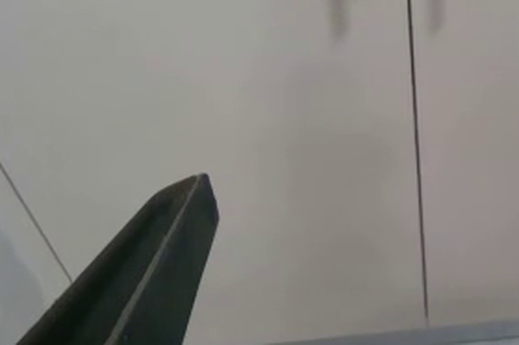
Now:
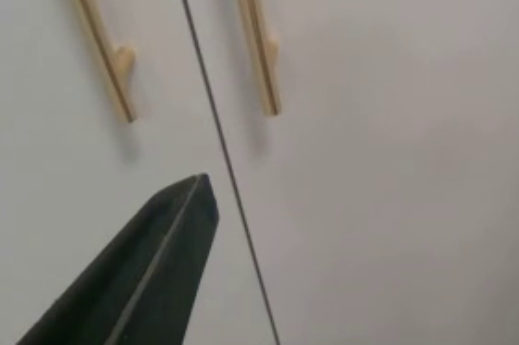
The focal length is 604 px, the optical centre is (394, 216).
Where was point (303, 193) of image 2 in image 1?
[468, 57]
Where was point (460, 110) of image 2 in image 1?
out of view
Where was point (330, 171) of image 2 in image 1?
[491, 37]
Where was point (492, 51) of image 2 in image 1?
out of view
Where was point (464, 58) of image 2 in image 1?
out of view
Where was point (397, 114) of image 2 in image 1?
out of view
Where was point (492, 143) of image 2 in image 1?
out of view
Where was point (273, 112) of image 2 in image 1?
out of view
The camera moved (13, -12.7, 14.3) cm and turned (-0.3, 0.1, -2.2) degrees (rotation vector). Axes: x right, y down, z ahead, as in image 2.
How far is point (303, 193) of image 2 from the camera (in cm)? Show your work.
Same point in image 1: (468, 57)
Lens distortion: small
Corrected for the turn = (468, 57) rotated by (0.3, -0.1, 2.2) degrees = (473, 57)
Parallax in x = 473 - 303 = 170 px
Pixels from centre = 473 - 394 = 79 px
Depth = (focal length * move right - pixels from centre * move ahead) / parallax = (604 * 13 - 79 * 14.3) / 170 = (7852 - 1129.7) / 170 = 6722.3 / 170 = 39.5 cm
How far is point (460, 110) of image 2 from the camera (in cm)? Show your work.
Same point in image 1: out of view, so can't triangulate
Depth: about 35.5 cm
